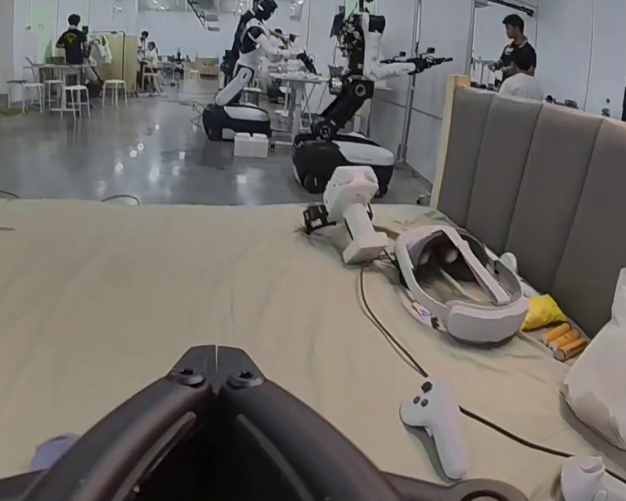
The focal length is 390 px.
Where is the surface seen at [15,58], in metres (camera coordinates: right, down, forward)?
(-4.876, -3.108, 4.601)

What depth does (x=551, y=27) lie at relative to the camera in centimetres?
606.5

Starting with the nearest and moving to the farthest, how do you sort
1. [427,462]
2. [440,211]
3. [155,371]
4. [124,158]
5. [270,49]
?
[427,462] → [155,371] → [440,211] → [124,158] → [270,49]

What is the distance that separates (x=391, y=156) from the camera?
269.3 centimetres

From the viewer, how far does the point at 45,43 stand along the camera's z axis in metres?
5.104

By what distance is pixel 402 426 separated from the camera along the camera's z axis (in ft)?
1.426

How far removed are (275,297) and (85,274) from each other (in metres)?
0.325

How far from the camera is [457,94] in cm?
97.0

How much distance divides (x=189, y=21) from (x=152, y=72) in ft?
3.825

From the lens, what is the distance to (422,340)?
0.584 meters

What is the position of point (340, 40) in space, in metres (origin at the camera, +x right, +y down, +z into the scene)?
(0.242, -1.421, 2.444)

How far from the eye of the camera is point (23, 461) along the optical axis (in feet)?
0.914

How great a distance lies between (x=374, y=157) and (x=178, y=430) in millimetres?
2657

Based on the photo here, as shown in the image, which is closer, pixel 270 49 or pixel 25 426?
pixel 25 426

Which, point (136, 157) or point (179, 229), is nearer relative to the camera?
point (179, 229)

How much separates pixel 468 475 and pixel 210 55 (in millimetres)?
6919

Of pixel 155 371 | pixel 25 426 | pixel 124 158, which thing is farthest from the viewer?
pixel 124 158

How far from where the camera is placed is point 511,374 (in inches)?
20.73

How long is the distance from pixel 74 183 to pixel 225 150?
1545 mm

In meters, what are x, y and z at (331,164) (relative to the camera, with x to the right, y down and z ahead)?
(0.133, -0.558, 2.541)

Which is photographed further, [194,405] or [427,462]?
[427,462]

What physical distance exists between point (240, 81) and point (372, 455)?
3.881m

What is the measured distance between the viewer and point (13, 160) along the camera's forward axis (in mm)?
2605
